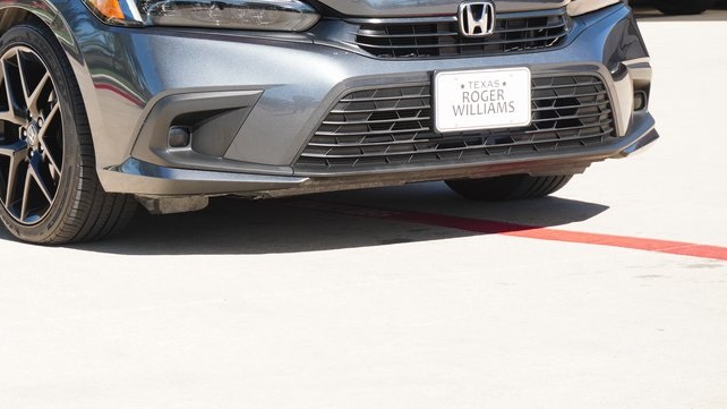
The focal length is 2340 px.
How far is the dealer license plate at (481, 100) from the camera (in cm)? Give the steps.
Opposite edges: (433, 102), (531, 97)
Real span ≈ 25.6 cm
Span in pixels = √((531 − 433)² + (102 − 97)²) = 98 px
Distance = focal length × real span ÷ span in pixels = 2340 × 25.6 ÷ 98 = 611.3 cm
